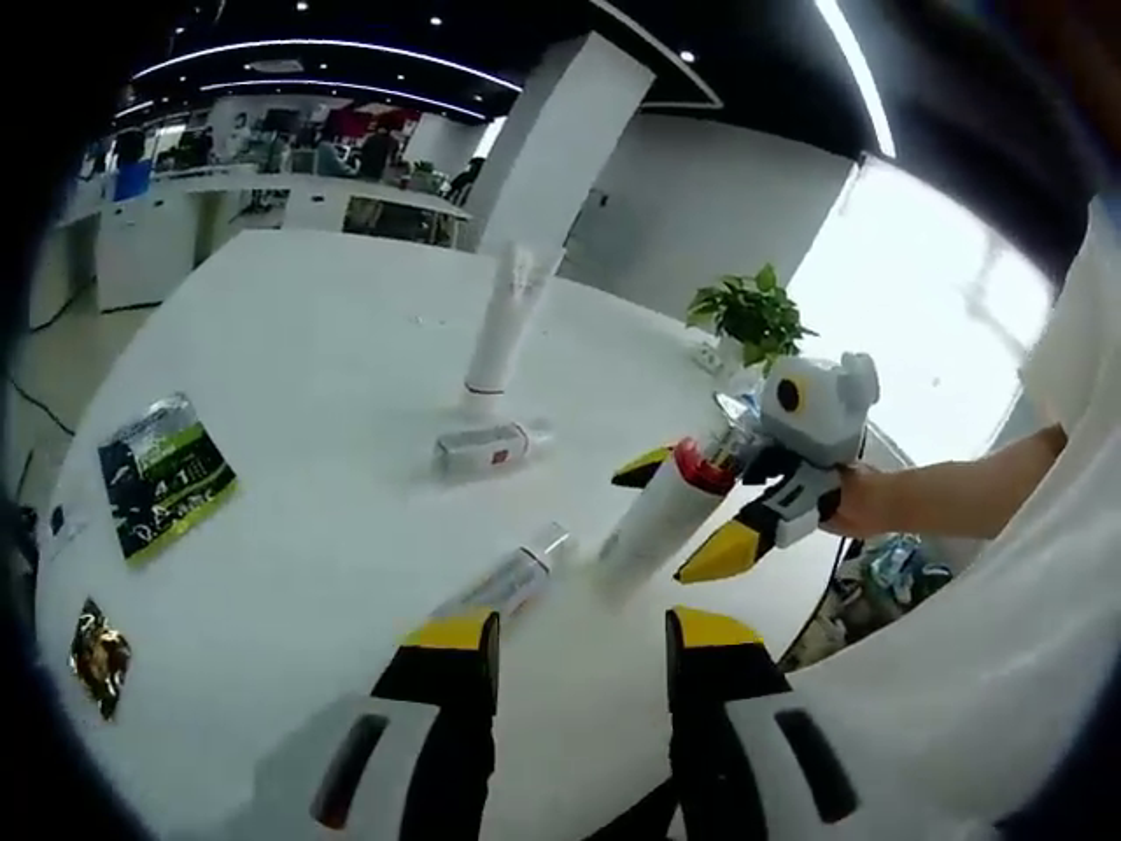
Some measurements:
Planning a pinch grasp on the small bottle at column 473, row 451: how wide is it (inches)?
Approximately 1.4 in.
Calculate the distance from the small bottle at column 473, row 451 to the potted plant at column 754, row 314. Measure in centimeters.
Close to 93.2 cm.
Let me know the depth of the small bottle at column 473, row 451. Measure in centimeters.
That's 29.5 cm.
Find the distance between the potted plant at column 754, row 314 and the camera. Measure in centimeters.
91.7 cm from the camera.
